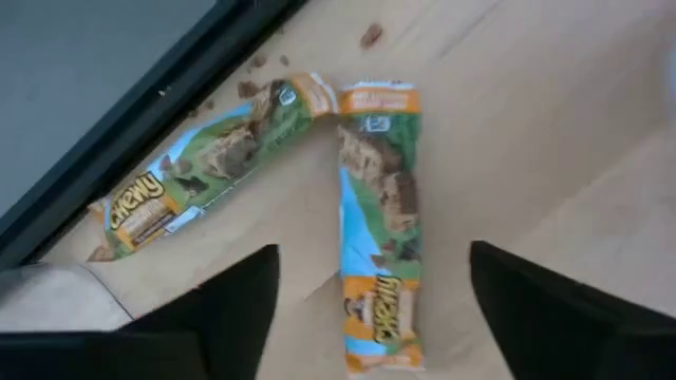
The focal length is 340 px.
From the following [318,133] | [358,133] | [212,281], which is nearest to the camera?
[212,281]

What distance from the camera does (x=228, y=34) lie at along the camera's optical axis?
0.15 meters

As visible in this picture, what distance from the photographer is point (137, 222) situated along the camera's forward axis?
0.16 meters

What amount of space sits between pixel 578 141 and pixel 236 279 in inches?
6.44

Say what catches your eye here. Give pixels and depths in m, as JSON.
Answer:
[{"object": "bare table", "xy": [549, 158], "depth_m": 0.161}]

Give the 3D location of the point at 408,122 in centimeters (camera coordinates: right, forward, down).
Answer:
(2.9, 14.6, -3.0)

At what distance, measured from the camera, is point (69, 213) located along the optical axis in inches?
7.06

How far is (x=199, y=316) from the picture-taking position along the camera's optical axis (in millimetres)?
62

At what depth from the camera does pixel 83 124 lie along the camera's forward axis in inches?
7.11

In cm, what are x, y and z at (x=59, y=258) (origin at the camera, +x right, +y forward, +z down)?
(-15.7, 18.9, 3.6)

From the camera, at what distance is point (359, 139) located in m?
0.15

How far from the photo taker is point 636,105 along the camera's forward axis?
15.5cm

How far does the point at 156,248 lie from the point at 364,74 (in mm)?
143

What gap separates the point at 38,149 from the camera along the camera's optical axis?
185 millimetres

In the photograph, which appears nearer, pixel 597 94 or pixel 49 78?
pixel 597 94

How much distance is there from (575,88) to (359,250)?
12.5 centimetres

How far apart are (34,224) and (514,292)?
22.2 cm

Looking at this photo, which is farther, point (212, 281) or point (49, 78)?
point (49, 78)
